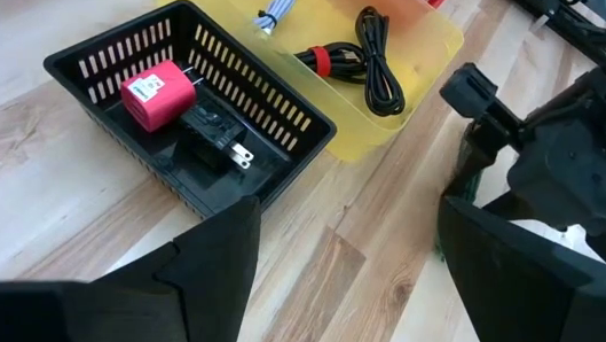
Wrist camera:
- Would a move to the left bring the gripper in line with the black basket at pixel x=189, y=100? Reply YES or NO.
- YES
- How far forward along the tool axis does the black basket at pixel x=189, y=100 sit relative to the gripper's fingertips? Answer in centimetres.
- 16.9 cm
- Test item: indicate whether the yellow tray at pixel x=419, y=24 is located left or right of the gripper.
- Right
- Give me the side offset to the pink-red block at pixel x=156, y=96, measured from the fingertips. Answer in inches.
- Left: 4.8 in
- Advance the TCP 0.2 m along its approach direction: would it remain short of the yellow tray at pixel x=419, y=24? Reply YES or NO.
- YES
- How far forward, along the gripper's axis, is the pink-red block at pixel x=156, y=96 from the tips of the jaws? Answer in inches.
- 6.0 in
